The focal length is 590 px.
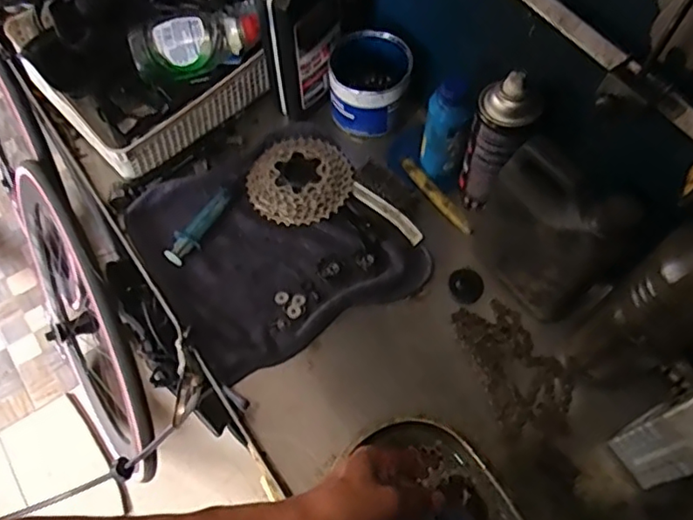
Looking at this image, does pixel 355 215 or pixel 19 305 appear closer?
pixel 355 215

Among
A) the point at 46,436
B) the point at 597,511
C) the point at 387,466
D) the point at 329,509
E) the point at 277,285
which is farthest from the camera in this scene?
the point at 46,436

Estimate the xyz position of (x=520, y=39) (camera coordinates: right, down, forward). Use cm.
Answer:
(16.6, -21.0, 56.6)

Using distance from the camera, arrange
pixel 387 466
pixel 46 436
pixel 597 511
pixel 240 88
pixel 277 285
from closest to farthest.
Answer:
pixel 387 466, pixel 597 511, pixel 277 285, pixel 240 88, pixel 46 436

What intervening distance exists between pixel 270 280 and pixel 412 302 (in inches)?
6.36

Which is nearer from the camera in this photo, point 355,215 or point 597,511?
point 597,511

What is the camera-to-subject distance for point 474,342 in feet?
2.095

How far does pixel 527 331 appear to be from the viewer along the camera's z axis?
25.33 inches

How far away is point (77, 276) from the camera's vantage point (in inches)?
51.15

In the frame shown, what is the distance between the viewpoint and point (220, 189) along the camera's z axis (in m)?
0.718

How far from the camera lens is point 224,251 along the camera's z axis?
69.0 cm

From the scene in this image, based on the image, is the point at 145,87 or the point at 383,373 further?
the point at 145,87

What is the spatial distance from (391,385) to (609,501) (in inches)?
9.20

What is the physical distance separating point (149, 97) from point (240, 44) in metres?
0.133

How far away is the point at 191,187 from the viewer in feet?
2.361

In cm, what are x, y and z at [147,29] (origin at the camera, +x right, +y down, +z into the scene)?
(-24.8, -28.7, 73.8)

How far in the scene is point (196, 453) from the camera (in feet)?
4.359

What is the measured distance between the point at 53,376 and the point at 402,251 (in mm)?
1124

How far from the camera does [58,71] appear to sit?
27.68 inches

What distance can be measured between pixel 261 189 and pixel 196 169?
86 millimetres

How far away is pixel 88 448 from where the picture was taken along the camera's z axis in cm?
145.2

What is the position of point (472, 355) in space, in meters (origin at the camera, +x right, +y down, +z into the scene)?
(0.134, 0.102, 0.631)

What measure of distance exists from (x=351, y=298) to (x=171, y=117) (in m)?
0.295
